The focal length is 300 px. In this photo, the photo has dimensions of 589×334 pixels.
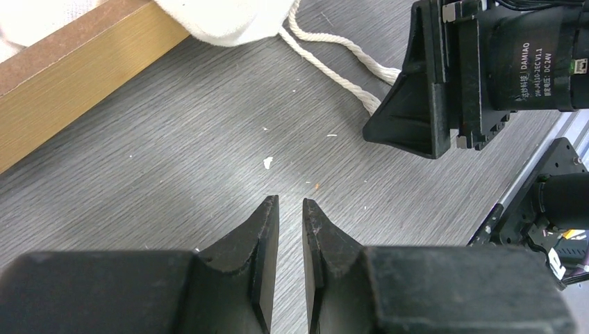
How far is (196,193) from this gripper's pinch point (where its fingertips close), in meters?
0.094

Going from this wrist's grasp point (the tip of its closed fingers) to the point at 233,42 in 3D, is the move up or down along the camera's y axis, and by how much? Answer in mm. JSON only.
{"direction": "up", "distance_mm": 89}

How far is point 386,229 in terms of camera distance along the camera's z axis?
27.3 cm

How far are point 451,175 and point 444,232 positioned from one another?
6.1 cm

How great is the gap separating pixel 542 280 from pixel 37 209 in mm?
234

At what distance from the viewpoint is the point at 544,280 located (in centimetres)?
3.3

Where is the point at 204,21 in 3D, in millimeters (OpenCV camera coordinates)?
(-42, -69, 141)

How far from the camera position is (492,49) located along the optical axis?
17.2 cm

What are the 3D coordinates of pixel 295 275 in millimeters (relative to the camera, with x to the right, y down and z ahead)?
(1, 83, 234)

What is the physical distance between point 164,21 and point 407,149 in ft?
0.603

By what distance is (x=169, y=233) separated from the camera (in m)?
0.204

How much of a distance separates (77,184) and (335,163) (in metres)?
0.189

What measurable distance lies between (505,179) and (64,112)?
1.363ft

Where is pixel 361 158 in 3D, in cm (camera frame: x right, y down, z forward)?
(6.2, -1.0, 27.5)

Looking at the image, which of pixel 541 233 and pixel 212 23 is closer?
pixel 212 23

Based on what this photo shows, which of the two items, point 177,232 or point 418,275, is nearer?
point 418,275

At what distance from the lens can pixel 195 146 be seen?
22.0 centimetres

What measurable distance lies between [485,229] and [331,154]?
0.654ft

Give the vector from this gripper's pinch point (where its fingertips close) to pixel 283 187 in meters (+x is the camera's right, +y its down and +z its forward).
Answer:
(-0.006, -0.003, 0.092)

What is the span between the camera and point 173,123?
0.710 feet

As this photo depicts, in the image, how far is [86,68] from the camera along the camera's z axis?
13.6cm

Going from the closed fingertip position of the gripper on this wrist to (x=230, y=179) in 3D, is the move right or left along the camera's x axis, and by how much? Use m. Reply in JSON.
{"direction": "left", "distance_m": 0.045}

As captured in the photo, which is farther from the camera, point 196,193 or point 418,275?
point 196,193

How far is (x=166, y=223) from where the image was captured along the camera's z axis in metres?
0.205

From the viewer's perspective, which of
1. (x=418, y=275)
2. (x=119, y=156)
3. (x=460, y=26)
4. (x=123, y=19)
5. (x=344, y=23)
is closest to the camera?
(x=418, y=275)

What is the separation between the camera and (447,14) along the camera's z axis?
165 mm

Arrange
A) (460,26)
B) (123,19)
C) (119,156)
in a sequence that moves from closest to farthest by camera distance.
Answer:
(123,19) → (460,26) → (119,156)
